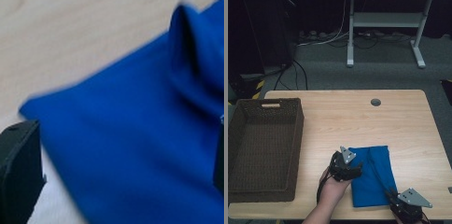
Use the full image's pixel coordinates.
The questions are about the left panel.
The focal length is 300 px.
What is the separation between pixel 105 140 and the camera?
0.157 meters

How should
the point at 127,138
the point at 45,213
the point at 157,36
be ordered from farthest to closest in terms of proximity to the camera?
the point at 157,36 → the point at 127,138 → the point at 45,213

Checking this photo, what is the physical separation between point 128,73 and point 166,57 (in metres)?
0.028

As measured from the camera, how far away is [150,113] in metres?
0.168

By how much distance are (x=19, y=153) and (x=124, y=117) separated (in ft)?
0.314

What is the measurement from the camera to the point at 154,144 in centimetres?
15.7

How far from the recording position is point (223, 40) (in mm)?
182

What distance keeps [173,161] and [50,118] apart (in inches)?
2.73

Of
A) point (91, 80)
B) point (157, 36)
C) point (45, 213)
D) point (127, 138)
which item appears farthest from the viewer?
point (157, 36)

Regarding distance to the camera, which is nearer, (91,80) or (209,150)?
(209,150)

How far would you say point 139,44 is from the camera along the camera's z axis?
204 mm

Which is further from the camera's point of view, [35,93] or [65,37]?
[65,37]

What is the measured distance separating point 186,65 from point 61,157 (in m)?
0.086

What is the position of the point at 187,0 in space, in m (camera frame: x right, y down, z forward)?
(0.058, -0.085, 0.236)

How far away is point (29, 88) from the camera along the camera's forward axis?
0.177 meters

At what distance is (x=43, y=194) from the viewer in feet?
0.457

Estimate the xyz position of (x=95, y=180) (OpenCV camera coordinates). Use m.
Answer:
(-0.008, 0.033, 0.143)

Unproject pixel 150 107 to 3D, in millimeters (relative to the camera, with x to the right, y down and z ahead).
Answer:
(22, -2, 170)

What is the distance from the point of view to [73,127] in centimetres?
16.0

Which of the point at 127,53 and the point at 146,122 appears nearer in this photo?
the point at 146,122

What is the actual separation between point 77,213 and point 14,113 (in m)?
0.068

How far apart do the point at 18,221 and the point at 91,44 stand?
0.149m

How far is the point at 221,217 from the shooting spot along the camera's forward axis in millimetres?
135
